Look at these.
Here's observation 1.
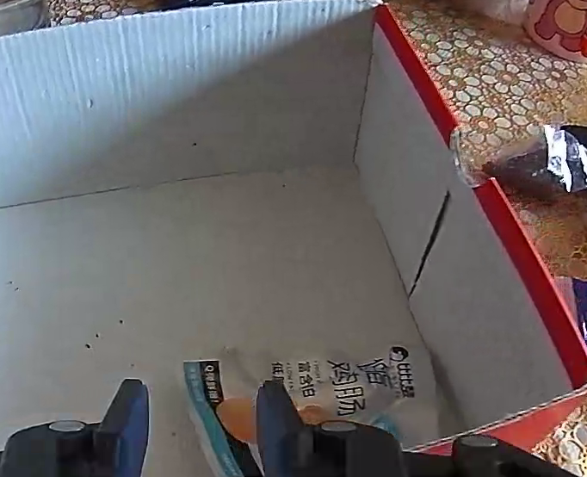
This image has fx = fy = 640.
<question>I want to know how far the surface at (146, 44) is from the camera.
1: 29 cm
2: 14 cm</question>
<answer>1: 29 cm</answer>
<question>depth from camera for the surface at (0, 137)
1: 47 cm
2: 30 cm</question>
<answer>2: 30 cm</answer>
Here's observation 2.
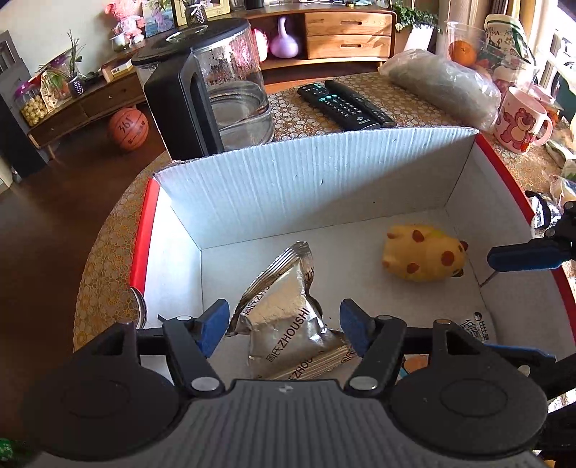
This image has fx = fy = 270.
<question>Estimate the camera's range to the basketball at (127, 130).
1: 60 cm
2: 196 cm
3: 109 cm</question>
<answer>3: 109 cm</answer>
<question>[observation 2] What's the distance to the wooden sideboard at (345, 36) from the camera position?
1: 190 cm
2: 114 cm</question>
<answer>2: 114 cm</answer>
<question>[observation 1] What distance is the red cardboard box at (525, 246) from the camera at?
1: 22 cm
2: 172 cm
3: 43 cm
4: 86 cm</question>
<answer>1: 22 cm</answer>
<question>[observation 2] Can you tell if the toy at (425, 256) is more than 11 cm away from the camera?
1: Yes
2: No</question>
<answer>1: Yes</answer>
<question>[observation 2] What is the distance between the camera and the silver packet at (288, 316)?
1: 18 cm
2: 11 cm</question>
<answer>1: 18 cm</answer>
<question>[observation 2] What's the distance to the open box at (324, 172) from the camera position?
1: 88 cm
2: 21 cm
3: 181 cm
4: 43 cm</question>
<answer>2: 21 cm</answer>
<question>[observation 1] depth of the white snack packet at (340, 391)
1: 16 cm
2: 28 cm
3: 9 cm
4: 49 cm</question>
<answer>2: 28 cm</answer>
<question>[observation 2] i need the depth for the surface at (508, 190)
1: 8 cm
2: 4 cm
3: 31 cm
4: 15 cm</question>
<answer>4: 15 cm</answer>
